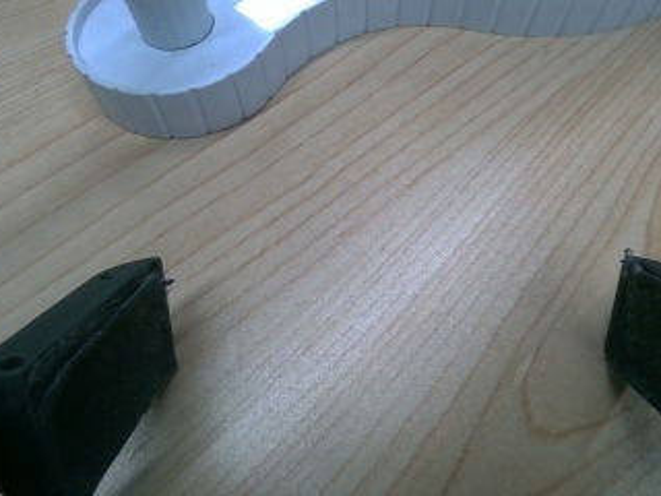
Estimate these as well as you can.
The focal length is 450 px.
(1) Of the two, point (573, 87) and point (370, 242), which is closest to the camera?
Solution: Point (370, 242).
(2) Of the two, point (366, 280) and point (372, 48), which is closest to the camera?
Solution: Point (366, 280).
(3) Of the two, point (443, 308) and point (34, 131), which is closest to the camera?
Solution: Point (443, 308).
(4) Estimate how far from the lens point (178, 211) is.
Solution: 112 mm.
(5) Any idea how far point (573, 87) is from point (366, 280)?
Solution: 86 mm.
